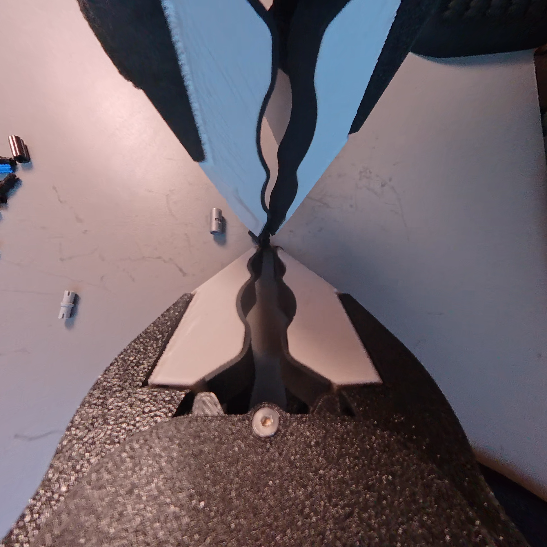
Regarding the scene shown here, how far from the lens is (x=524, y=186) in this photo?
18.9 centimetres

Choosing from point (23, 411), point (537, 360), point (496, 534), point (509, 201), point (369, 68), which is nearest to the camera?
point (496, 534)

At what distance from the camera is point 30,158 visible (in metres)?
0.156

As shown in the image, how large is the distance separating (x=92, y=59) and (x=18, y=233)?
0.476 ft

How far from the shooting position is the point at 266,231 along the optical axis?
14.3cm

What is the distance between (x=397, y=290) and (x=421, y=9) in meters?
0.133

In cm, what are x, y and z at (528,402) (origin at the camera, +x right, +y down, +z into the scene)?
(16.1, 8.2, 14.8)

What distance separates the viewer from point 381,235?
0.550ft

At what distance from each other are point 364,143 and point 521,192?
5.16 inches

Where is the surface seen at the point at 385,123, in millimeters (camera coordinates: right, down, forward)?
(91, -123, 192)

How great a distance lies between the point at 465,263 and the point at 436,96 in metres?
0.150

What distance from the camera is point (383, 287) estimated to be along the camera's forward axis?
0.519 feet

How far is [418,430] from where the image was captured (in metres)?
0.054

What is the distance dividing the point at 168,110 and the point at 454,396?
7.97 inches

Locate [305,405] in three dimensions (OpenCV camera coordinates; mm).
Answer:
(19, 77, 136)

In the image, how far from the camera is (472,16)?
20.1cm

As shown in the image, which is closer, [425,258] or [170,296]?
[170,296]

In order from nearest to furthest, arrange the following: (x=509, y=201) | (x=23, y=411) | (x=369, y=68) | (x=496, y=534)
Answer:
(x=496, y=534)
(x=369, y=68)
(x=23, y=411)
(x=509, y=201)

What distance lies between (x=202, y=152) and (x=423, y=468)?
9.9 cm

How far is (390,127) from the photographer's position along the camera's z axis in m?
0.191

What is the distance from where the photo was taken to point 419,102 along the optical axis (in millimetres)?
200

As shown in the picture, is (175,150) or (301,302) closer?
(301,302)

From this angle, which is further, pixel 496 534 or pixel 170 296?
pixel 170 296
